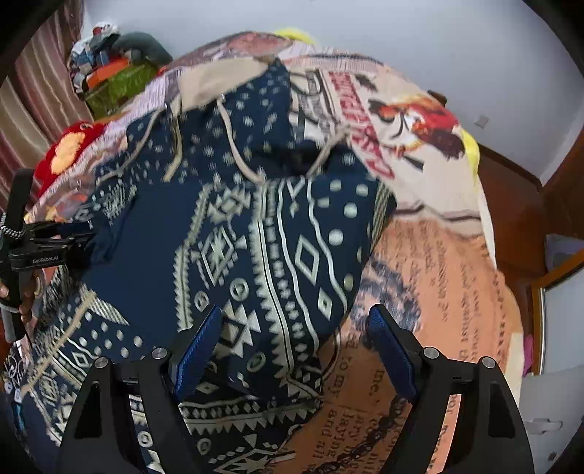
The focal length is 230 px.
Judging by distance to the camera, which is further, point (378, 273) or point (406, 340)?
point (378, 273)

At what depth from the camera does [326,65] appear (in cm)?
35.6

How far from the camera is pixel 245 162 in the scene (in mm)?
202

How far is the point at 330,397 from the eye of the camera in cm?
11.3

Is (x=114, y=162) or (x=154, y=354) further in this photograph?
(x=114, y=162)

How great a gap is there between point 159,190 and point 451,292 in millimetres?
305

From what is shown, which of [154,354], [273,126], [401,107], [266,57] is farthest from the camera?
[266,57]

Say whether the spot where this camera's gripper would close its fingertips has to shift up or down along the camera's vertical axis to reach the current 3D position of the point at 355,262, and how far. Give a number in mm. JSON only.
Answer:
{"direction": "up", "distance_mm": 27}

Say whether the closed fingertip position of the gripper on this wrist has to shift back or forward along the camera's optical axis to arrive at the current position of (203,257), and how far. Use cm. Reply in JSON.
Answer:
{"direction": "forward", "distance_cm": 2.4}

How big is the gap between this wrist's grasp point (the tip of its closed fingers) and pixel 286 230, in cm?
4.7

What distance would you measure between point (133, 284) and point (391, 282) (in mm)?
215

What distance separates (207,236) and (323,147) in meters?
0.120

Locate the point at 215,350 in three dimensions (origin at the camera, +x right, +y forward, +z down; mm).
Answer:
(-47, 118, 62)

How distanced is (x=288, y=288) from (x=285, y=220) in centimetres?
4.5

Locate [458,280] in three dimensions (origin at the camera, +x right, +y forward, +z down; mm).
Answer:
(119, 129, 25)

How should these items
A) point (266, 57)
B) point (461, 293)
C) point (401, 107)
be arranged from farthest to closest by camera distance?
point (266, 57) > point (401, 107) > point (461, 293)

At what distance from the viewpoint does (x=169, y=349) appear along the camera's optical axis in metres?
0.072

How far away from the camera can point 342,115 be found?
0.253 meters

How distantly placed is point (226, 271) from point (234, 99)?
20.8 cm

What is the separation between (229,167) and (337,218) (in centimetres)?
13.5

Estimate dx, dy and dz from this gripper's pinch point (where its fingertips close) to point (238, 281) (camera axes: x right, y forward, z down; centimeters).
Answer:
(-3.5, 0.5, -1.5)

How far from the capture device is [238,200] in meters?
0.170

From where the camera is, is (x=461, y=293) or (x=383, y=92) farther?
(x=383, y=92)

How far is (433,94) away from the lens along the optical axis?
50.6 centimetres

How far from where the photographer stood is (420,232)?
0.161 metres

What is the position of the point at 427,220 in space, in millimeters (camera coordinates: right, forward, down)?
(116, 170, -23)

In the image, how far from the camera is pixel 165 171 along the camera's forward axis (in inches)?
9.44
